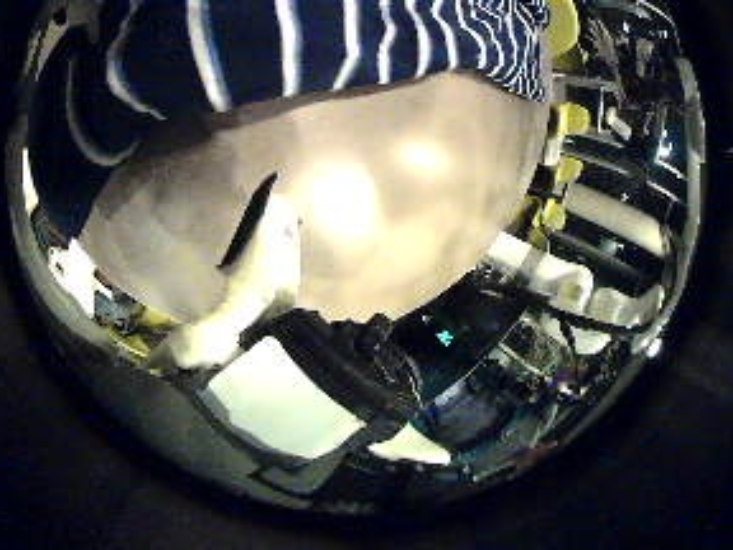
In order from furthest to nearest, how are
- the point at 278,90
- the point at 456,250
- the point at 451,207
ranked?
the point at 456,250
the point at 451,207
the point at 278,90

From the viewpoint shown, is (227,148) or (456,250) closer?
(227,148)

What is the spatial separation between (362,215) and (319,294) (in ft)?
0.28

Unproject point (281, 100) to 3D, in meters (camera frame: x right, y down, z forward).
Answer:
(-0.048, -0.086, 0.066)

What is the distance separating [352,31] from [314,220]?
0.391 ft

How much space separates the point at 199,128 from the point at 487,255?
1.903ft

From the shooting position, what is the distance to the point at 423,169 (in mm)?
147

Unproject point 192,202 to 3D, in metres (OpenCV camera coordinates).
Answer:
(-0.103, -0.028, 0.085)

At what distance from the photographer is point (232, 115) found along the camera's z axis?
62mm

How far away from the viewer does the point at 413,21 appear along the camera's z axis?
38mm

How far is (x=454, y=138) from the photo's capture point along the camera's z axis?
0.14 m

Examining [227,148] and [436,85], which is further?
[436,85]

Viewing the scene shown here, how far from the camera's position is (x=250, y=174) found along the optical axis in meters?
0.09

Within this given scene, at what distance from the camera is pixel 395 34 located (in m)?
0.04

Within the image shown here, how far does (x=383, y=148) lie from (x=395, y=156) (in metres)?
0.01

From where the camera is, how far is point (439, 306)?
48.9cm

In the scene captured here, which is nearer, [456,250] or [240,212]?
[240,212]

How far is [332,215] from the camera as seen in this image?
0.441 ft

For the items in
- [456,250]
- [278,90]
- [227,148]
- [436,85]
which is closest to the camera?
[278,90]

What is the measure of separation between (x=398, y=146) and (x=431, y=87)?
0.193ft

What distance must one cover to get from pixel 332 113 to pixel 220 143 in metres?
0.07

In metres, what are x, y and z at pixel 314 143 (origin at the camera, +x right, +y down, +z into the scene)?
(-0.032, -0.074, 0.092)

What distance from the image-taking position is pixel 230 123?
0.06 meters
